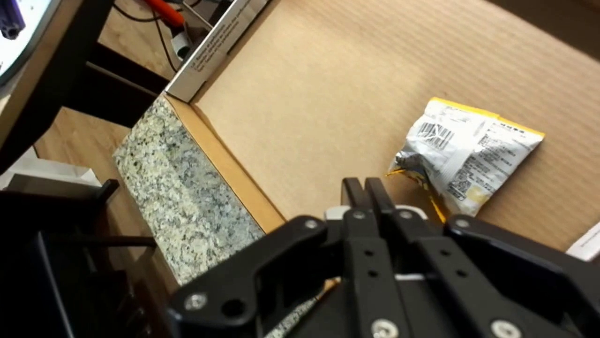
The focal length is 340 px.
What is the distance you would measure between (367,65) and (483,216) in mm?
178

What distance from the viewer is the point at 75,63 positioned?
1.613 ft

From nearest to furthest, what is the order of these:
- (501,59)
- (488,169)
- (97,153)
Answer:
1. (488,169)
2. (501,59)
3. (97,153)

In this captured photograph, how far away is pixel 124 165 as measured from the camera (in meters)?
0.48

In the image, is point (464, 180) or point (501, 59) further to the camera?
point (501, 59)

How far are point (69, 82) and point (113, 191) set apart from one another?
126.0cm

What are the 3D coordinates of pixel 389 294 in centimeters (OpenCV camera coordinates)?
(2.0, 2.9, 8.0)

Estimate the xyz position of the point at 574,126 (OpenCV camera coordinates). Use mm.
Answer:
(208, -33, 263)

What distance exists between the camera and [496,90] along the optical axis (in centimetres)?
29.1

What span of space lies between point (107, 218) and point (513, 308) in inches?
71.59

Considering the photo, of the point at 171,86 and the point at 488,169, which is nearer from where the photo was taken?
the point at 488,169

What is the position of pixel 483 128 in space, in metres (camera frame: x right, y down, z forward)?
(0.142, -0.032, 0.270)

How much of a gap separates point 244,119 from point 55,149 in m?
1.86

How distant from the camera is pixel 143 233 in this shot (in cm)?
149.3

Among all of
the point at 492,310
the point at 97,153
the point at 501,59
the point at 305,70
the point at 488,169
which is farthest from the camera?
the point at 97,153

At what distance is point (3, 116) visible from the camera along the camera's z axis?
0.47 metres

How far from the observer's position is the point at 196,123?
0.41 meters

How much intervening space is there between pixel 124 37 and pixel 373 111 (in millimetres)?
1719

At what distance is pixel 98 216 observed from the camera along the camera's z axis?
5.393 feet

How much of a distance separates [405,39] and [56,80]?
1.547 feet

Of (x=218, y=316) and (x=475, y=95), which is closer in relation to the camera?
(x=218, y=316)

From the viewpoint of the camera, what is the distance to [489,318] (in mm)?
72

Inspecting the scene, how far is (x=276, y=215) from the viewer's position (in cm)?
35.4
